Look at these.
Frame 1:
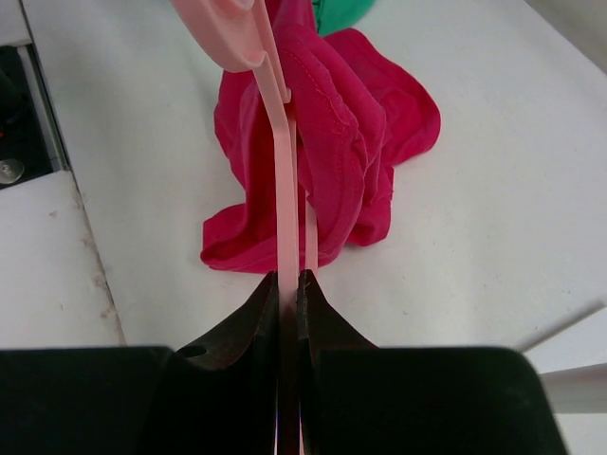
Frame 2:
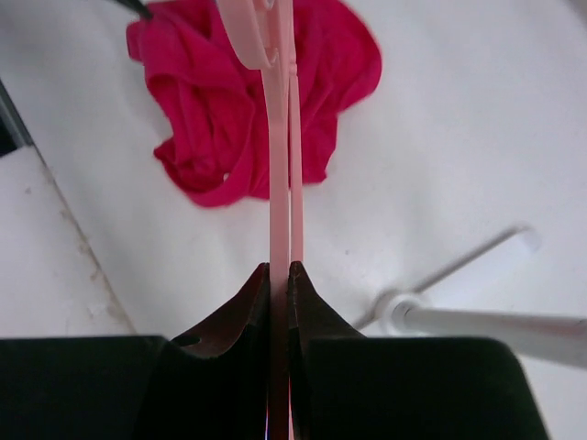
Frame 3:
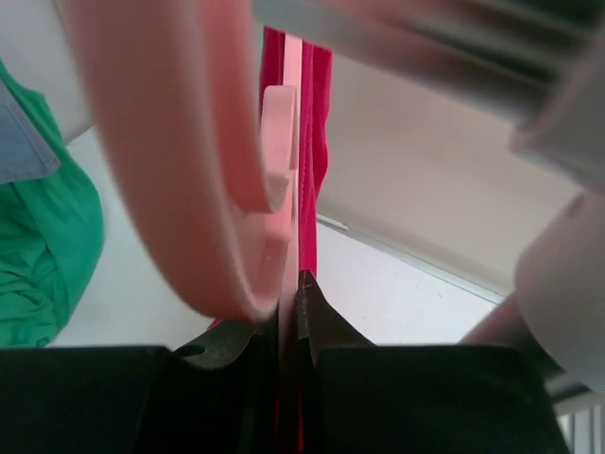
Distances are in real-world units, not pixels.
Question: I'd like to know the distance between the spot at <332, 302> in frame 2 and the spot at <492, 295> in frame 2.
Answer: Close to 0.19 m.

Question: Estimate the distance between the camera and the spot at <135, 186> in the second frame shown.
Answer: About 0.40 m from the camera.

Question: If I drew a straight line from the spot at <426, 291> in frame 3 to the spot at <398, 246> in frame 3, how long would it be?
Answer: Estimated: 0.11 m.

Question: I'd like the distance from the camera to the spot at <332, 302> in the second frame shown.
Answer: Approximately 0.40 m.

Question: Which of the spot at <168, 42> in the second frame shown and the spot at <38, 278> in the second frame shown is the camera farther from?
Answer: The spot at <38, 278> in the second frame shown is deeper.

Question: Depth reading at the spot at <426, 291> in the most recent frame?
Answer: The camera is 0.70 m from the spot at <426, 291> in the most recent frame.

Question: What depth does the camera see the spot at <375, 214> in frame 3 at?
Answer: That's 0.73 m.

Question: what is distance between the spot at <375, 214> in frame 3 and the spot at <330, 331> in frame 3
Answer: Estimated: 0.66 m.

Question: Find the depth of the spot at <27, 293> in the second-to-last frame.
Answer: Depth: 0.37 m.

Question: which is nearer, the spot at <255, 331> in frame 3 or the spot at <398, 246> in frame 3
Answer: It's the spot at <255, 331> in frame 3.

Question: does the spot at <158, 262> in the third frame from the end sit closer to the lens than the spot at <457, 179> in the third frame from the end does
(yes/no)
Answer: Yes.

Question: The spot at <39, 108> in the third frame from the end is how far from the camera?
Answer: Estimated at 0.41 m.

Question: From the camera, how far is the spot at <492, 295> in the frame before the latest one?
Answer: Its depth is about 0.42 m.

